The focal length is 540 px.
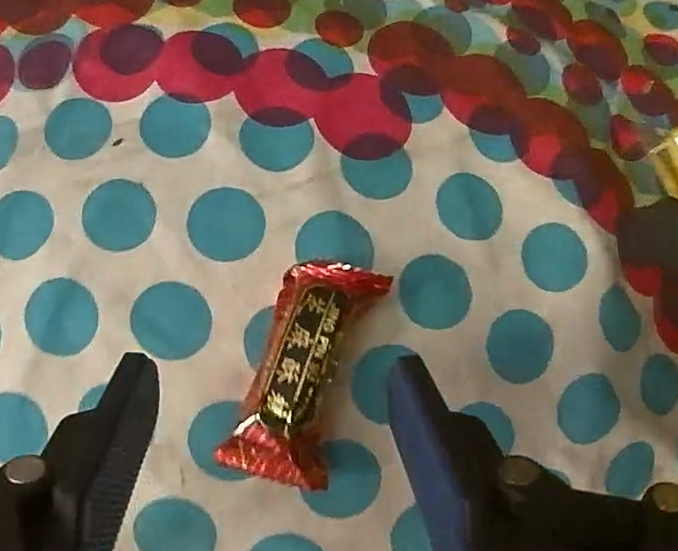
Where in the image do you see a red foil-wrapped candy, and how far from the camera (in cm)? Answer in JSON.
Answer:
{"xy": [302, 375], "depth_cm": 14.0}

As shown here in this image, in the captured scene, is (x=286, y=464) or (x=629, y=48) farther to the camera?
(x=629, y=48)

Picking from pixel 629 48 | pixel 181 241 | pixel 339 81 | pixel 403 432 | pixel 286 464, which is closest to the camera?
pixel 403 432

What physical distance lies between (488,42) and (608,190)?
7.4 centimetres

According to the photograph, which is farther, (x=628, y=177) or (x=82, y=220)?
(x=628, y=177)

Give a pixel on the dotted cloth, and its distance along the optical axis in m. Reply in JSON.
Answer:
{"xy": [69, 229], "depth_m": 0.156}

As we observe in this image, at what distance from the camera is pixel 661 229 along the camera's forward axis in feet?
0.417

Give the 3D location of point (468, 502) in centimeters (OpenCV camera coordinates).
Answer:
(2.0, 3.5, 7.7)

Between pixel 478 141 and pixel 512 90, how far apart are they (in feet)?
0.095

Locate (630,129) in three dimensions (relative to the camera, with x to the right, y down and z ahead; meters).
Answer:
(0.124, -0.057, 0.197)

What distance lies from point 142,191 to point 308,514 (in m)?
0.112

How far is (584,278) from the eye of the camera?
17.7cm

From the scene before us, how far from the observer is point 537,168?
184 millimetres

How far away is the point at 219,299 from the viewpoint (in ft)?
0.522

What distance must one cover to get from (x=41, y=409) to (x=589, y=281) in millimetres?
184

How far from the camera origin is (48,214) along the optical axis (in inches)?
6.10

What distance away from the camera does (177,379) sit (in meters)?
0.152

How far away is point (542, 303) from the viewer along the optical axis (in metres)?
0.174

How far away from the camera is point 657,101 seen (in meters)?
0.203
